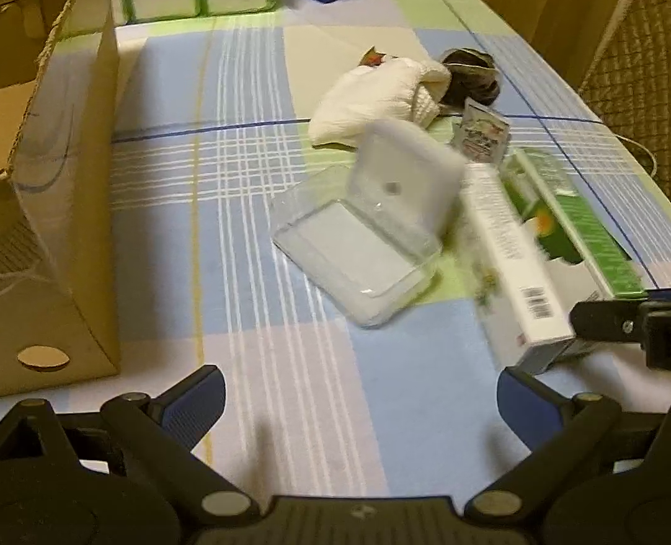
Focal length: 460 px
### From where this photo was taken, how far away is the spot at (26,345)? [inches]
6.4

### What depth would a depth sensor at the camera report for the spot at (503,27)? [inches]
19.9

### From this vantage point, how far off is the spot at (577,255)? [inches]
7.9

